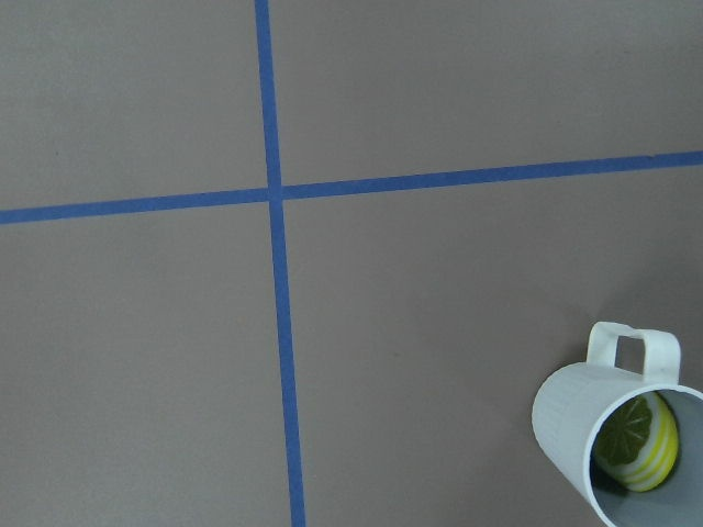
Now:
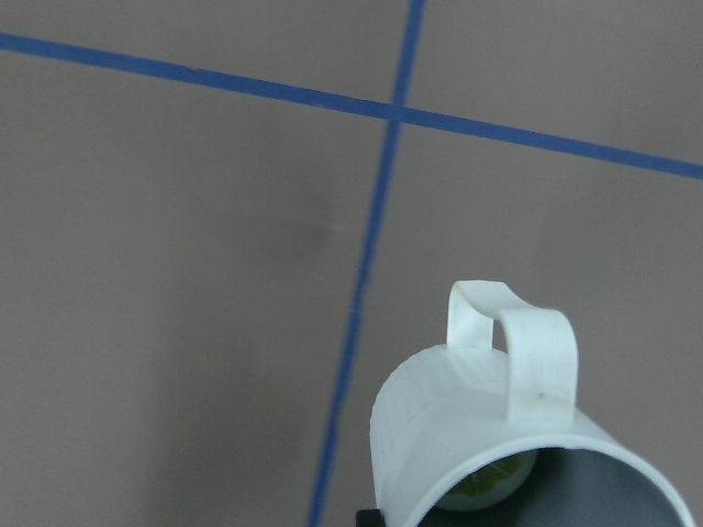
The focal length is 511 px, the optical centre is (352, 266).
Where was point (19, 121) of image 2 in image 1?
[526, 240]
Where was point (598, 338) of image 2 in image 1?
out of view
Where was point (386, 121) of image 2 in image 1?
out of view
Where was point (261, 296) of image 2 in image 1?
out of view
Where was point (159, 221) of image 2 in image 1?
[662, 294]
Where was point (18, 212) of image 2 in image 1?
[540, 318]
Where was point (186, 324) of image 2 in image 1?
out of view
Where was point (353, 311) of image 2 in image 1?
out of view
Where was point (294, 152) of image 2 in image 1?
out of view
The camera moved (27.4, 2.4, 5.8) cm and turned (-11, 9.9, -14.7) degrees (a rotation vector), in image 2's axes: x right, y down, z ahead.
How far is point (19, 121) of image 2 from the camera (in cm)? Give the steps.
Match in image 1: (526, 240)
Lens distortion: small
Corrected for the turn = (526, 240) rotated by (11, -9.9, 14.7) degrees = (448, 177)
Disparity in x = 448 - 19 = 429 px
Pixels from centre = 448 - 352 = 96 px
Depth = (focal length * move right - pixels from centre * move ahead) / disparity = (511 * 27.4 - 96 * 5.8) / 429 = (14001.4 - 556.8) / 429 = 13444.6 / 429 = 31.3 cm
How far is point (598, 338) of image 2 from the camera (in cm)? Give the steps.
Match in image 1: out of view, so can't triangulate
Depth: about 38.0 cm
